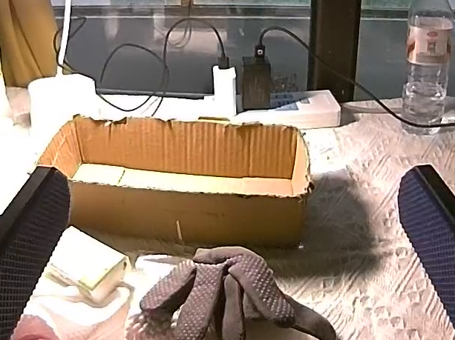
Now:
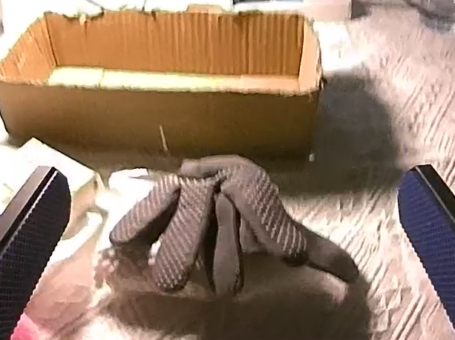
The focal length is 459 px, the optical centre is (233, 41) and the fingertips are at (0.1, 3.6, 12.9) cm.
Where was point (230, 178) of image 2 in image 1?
[235, 263]
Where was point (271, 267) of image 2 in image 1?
[266, 329]
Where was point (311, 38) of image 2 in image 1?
[302, 149]
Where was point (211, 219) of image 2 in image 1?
[220, 293]
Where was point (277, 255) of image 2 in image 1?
[271, 319]
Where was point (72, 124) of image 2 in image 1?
[101, 215]
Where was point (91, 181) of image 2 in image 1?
[121, 262]
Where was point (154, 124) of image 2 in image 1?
[172, 219]
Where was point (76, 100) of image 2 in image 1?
[106, 196]
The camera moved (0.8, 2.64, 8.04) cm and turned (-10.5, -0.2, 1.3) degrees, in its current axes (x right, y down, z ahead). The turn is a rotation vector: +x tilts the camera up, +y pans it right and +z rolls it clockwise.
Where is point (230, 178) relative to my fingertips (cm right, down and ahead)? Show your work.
Same point in image 1: (235, 263)
Lens distortion: too large to triangulate
Estimated depth ≈ 24.7 cm
Right of the camera ≈ -0.2 cm
Down from the camera ≈ 7.6 cm
From the fingertips = (right, down, depth) − fingertips = (-0.2, 7.6, 24.7) − (0.1, 3.6, 12.9) = (-0.3, 4.0, 11.8) cm
Would closing now pinch that exact spot? no
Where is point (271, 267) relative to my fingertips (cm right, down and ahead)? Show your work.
Same point in image 1: (266, 329)
Lens distortion: too large to triangulate
Estimated depth ≈ 23.6 cm
Right of the camera ≈ 2.1 cm
Down from the camera ≈ 12.8 cm
From the fingertips = (right, down, depth) − fingertips = (2.1, 12.8, 23.6) − (0.1, 3.6, 12.9) = (2.0, 9.2, 10.7) cm
Would closing now pinch that exact spot? no
